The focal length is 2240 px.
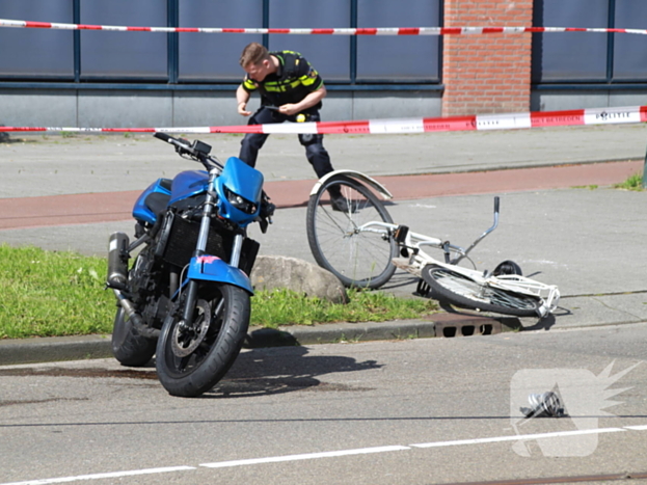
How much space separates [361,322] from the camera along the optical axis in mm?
14486

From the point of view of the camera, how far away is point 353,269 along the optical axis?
16.4 m

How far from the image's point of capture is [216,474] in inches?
339

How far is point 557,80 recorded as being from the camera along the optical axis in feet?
148

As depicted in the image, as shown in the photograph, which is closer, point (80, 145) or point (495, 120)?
point (495, 120)

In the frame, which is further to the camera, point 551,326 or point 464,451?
point 551,326

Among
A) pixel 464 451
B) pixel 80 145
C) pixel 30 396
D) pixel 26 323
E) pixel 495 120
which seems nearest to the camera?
pixel 464 451

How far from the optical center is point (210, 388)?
10.7m

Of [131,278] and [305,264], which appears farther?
[305,264]

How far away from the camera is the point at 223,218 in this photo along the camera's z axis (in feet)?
36.6

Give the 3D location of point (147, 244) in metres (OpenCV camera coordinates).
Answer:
(-0.93, 0.01, 11.85)

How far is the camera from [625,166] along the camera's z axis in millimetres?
31621

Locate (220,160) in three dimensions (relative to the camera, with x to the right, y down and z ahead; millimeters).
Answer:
(-1390, -1109, 30304)

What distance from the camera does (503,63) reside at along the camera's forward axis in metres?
43.2

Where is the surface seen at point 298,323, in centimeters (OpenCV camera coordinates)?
(-16, 51, 1413)

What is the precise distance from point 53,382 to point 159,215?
1.04 metres

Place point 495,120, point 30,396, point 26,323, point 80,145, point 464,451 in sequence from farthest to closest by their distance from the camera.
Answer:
1. point 80,145
2. point 495,120
3. point 26,323
4. point 30,396
5. point 464,451

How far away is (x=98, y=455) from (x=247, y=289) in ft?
6.11

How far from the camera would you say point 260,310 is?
14.3 metres

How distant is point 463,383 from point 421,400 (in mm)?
750

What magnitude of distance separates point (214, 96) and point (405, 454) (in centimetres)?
3156

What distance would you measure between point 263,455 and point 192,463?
387mm

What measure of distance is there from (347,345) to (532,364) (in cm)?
158
